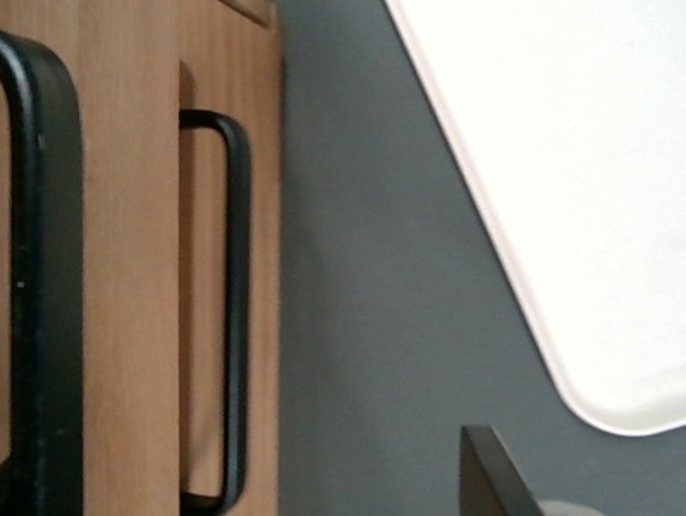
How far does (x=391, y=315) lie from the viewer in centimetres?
38.8

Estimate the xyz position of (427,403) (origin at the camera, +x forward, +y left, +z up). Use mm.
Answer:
(387, -47, -82)

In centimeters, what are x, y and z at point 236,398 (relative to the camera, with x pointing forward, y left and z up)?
(28.3, 4.5, -5.9)

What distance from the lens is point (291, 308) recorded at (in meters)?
0.406

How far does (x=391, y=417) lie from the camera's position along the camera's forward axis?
394 millimetres

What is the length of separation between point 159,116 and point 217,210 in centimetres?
6.7

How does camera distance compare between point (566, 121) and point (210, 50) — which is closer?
point (210, 50)

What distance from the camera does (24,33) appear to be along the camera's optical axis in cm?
17.3

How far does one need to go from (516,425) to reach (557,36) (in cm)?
21.0

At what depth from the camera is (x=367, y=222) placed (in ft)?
1.271

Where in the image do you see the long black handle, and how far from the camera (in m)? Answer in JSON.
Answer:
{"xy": [42, 294], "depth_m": 0.119}

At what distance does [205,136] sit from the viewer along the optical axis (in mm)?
284

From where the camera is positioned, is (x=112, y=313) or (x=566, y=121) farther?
(x=566, y=121)

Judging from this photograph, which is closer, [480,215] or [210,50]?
[210,50]

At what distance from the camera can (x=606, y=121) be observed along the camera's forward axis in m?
0.345

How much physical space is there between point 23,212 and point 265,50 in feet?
0.874

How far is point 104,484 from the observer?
0.671ft

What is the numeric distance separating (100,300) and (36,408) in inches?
3.55
